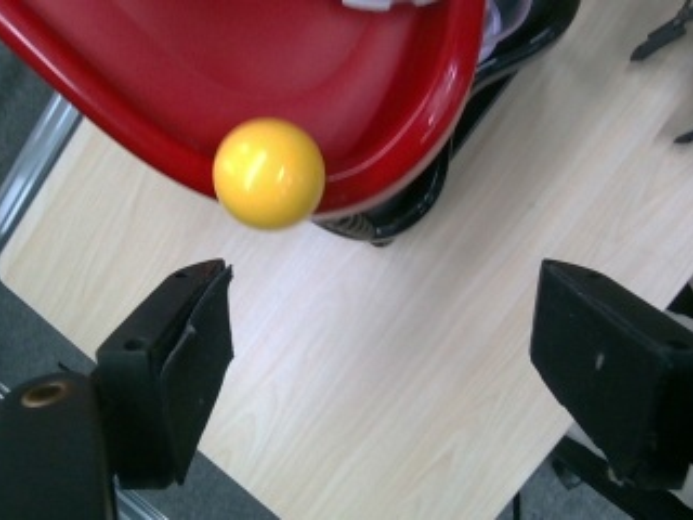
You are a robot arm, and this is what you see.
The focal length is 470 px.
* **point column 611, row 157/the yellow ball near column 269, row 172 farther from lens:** Point column 611, row 157.
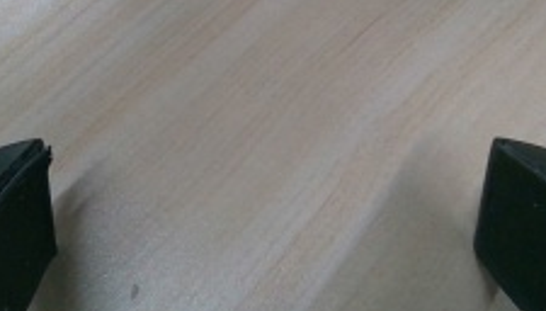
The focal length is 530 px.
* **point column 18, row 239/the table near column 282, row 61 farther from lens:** The table near column 282, row 61.
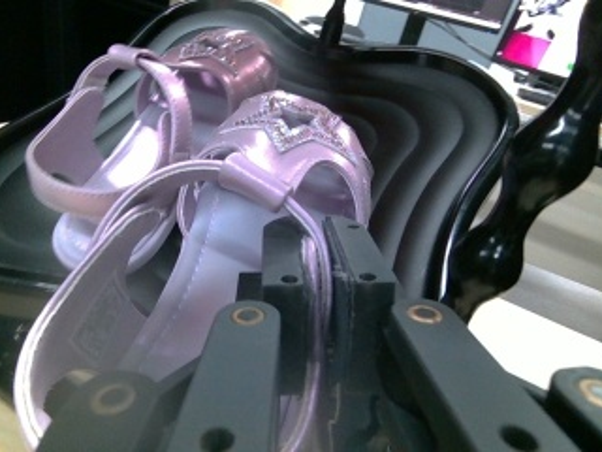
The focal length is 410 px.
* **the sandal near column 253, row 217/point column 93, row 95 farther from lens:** Point column 93, row 95.
